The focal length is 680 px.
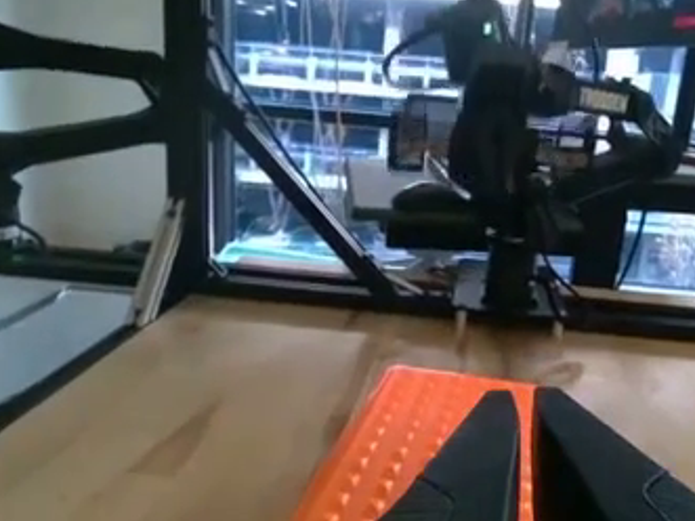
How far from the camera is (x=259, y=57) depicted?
3.36 m

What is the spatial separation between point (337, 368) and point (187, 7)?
0.41 metres

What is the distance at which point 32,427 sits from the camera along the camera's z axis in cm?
49.2

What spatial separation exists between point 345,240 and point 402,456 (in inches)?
17.53

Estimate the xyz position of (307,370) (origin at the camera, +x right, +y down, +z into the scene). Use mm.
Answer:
(-32, 96, 597)

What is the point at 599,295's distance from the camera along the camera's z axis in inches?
32.18

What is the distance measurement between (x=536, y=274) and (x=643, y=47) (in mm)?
632

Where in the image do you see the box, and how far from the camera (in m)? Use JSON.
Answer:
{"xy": [389, 454], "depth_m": 0.354}

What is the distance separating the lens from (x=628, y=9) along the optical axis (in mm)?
1182

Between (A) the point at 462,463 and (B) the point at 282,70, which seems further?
(B) the point at 282,70

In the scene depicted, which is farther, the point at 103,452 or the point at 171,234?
the point at 171,234

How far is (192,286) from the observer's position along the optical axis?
79.1 centimetres

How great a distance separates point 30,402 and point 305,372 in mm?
203

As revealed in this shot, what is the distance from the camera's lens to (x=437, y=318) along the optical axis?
739mm

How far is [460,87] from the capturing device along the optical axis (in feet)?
2.02

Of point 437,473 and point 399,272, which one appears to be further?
point 399,272

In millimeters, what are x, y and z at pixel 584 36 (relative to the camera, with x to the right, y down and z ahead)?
(466, -439, 1300)

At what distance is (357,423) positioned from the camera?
38.8cm
